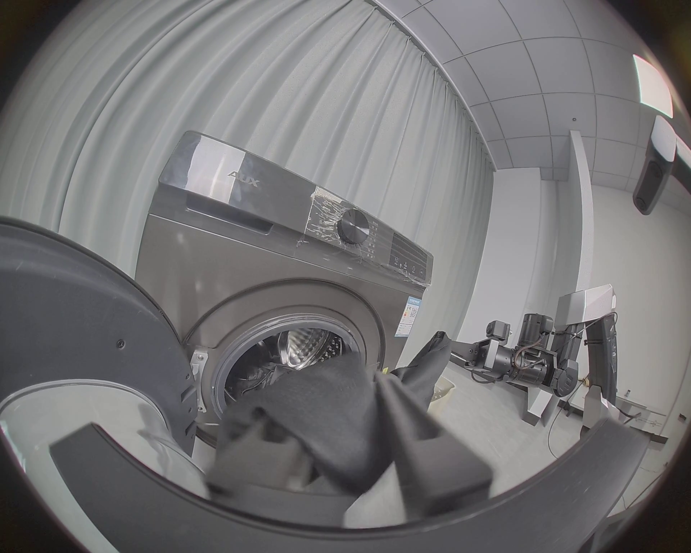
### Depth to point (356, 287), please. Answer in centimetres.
Around 35.8 centimetres.

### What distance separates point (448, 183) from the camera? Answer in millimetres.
Around 1412 millimetres.

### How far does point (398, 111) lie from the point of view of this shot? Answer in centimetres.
Around 99.6 centimetres.

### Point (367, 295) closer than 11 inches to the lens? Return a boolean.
False

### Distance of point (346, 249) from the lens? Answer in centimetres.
Around 32.0 centimetres.

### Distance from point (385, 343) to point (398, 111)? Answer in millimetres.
Around 1433 millimetres.

